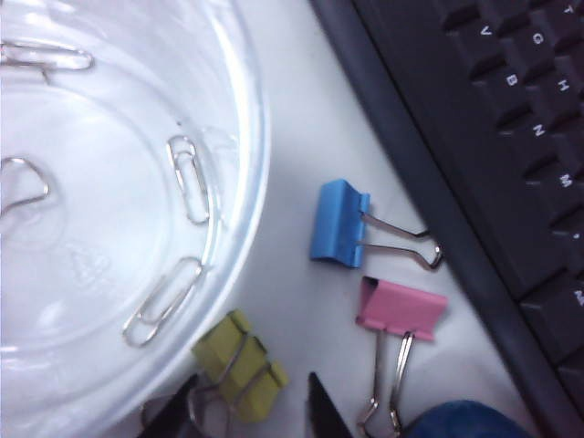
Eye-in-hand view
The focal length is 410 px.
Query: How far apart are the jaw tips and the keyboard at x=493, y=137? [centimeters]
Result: It's 10.6 cm.
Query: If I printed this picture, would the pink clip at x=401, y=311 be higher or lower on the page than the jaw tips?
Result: The pink clip at x=401, y=311 is higher in the picture.
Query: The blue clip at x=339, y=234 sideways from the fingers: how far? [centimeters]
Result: That's 2.1 cm to the right.
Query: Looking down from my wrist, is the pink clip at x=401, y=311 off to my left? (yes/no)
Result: No.
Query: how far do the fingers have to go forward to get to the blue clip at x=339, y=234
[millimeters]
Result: Approx. 45 mm.
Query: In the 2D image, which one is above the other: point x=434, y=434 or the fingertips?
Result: In the 2D image, the fingertips are above point x=434, y=434.
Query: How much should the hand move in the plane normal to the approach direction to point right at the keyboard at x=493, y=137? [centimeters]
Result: Move 7.2 cm to the right and 3.2 cm up.
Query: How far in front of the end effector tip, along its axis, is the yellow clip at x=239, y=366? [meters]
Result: Around 0.012 m forward.
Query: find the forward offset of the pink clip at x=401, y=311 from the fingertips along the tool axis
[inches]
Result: 1.4 in forward.
